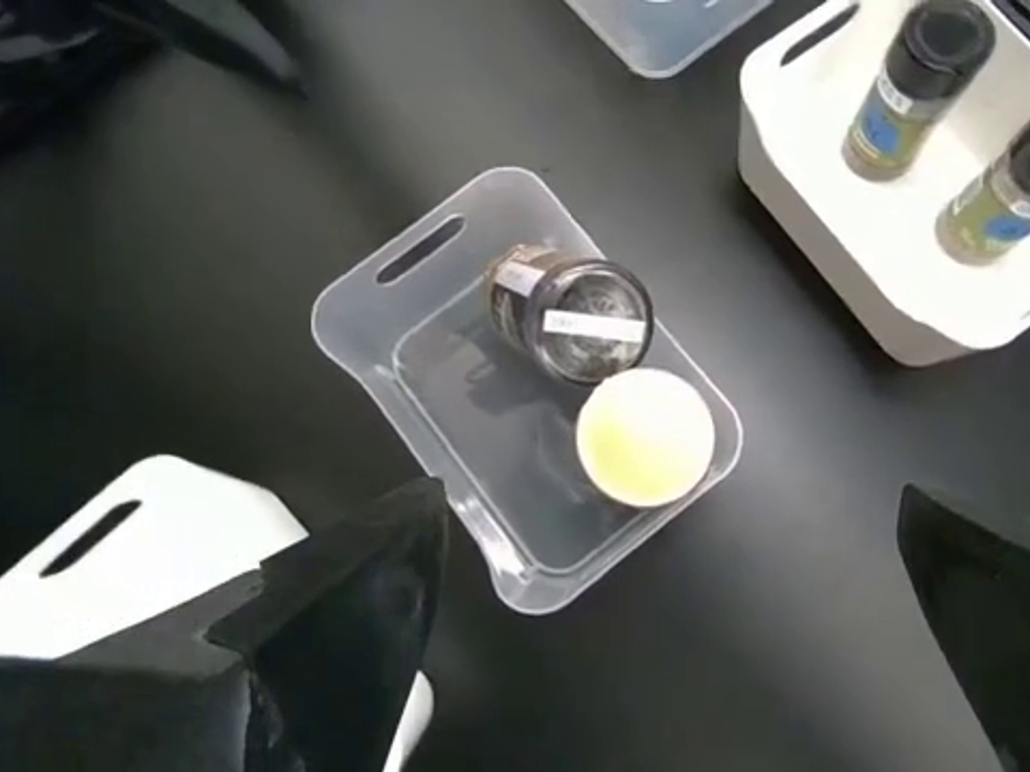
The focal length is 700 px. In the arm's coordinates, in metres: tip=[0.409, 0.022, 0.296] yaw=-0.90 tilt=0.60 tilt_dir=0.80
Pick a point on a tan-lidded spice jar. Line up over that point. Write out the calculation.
Tan-lidded spice jar: pixel (644, 436)
Spot straight below the gripper: (673, 545)
Gap right in the picture ≈ -0.011 m
Gap up in the picture ≈ 0.042 m
Picture right, in the arm's axes = (cos(yaw), sin(yaw)) = (cos(-0.90), sin(-0.90)) = (0.622, -0.783)
Picture up, in the arm's axes = (-sin(yaw), cos(yaw)) = (0.783, 0.622)
Move = gap right · picture right + gap up · picture up = -0.011 · (0.622, -0.783) + 0.042 · (0.783, 0.622) = (0.026, 0.035) m
Goal = tip + move = (0.409, 0.022) + (0.026, 0.035) = (0.435, 0.057) m
Distance to move = √(0.026² + 0.035²) = 0.044 m
Lined up to begin with (within 0.02 m)? 0.044 ≥ 0.02, so no
